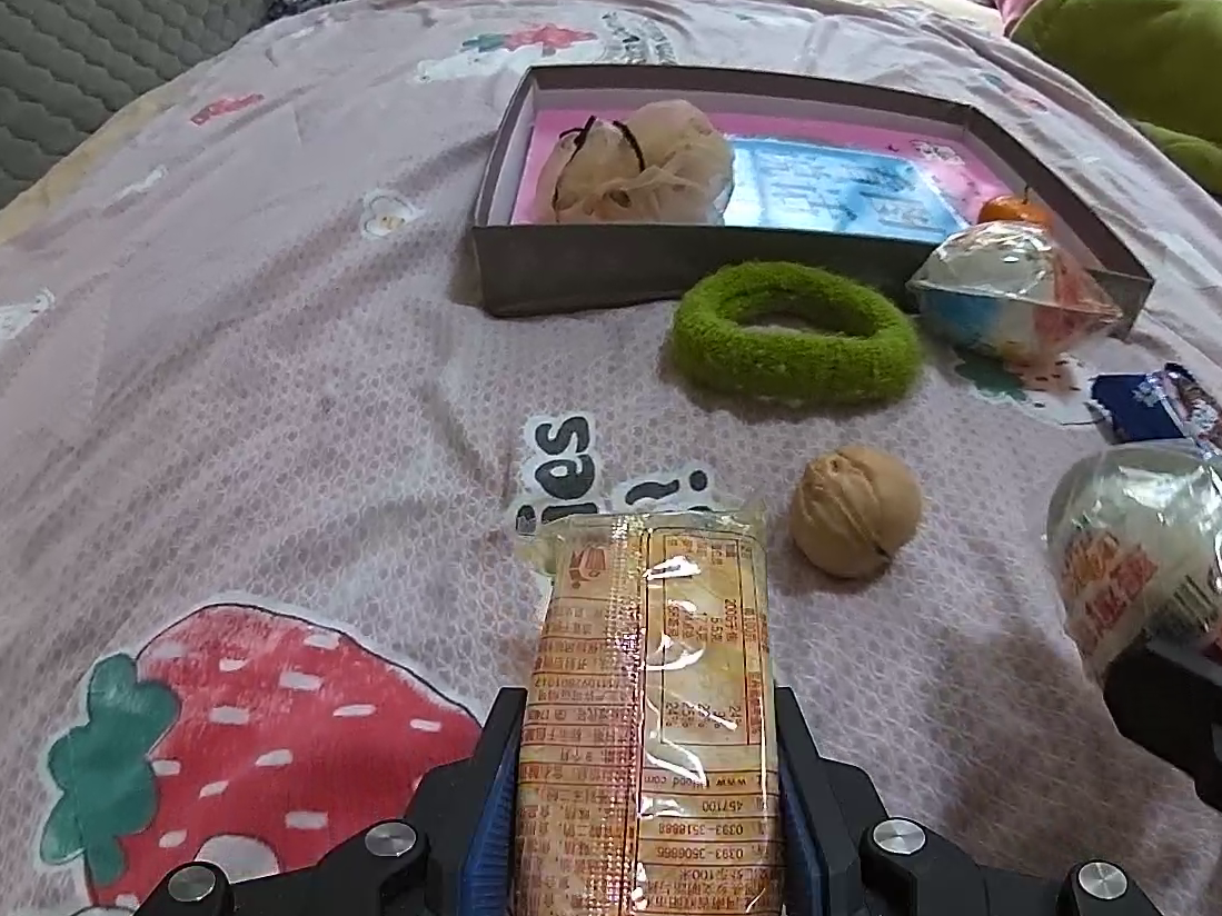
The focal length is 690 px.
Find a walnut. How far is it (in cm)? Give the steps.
Location: (855, 509)
Endpoints: (823, 574), (884, 452)
Apparent size = sqrt((884 - 823)^2 + (574 - 452)^2) = 136 px
Physical size ≈ 3.2 cm
Depth = focal length * physical size / apparent size = 690 * 3.2 / 136 = 16.2 cm
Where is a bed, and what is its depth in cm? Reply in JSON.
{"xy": [240, 389], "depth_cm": 19.6}
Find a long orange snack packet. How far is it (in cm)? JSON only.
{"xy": [651, 768], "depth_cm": 9.4}
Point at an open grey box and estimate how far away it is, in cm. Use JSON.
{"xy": [607, 270], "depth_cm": 23.4}
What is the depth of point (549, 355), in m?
0.221
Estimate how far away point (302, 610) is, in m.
0.150
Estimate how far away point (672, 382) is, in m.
0.211
